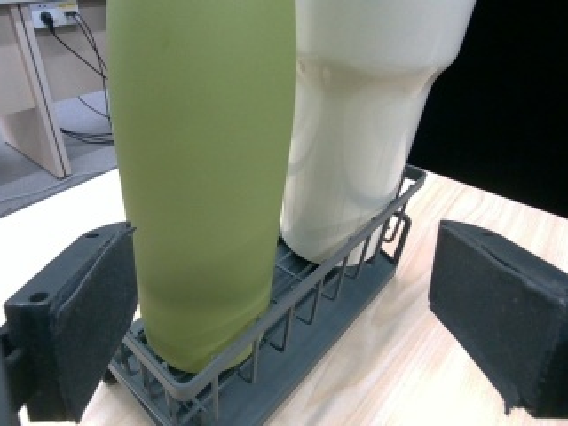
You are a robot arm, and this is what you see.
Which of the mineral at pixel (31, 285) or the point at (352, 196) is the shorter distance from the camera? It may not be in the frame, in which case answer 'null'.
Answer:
null
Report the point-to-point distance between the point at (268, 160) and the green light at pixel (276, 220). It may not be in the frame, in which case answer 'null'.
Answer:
null
